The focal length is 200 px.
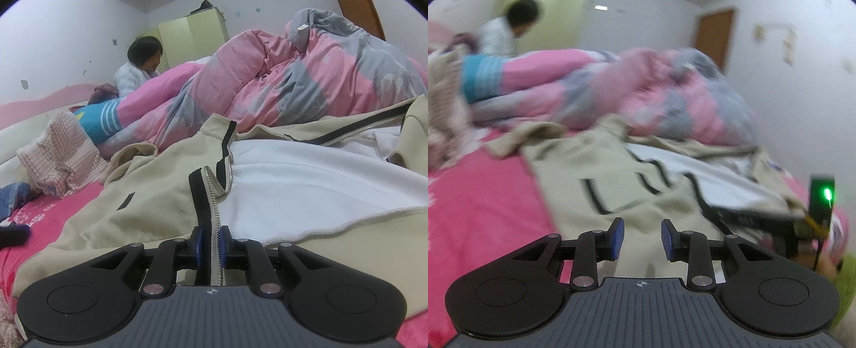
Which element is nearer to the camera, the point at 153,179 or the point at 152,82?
the point at 153,179

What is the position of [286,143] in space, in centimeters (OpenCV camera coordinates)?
(11.8, -6.7, 30.4)

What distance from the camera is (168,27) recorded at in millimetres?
1683

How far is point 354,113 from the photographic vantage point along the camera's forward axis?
1.276 feet

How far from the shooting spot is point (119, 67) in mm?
1613

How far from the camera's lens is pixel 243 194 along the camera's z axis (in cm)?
22.3

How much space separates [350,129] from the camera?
27.2 cm

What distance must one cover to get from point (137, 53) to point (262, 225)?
121.8 cm

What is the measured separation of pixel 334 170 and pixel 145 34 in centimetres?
254.6

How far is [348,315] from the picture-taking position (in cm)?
4.0

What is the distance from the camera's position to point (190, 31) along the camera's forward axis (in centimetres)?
169.1

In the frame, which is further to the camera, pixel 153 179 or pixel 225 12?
pixel 225 12

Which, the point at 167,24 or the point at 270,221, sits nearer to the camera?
the point at 270,221

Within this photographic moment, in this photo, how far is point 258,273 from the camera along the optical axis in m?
0.068

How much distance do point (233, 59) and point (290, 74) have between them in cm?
17.7

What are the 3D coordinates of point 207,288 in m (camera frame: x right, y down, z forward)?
(-0.002, 0.034, 0.060)

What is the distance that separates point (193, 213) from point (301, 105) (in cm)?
39.5

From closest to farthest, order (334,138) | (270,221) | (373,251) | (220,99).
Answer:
(373,251) < (270,221) < (334,138) < (220,99)

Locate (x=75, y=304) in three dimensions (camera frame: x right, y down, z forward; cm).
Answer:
(-4.2, 3.7, 4.2)

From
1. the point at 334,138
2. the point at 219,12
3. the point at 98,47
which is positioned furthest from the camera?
the point at 219,12

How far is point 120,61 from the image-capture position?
163.3cm

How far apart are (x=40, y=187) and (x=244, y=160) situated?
0.606 m

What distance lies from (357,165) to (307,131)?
0.177 meters
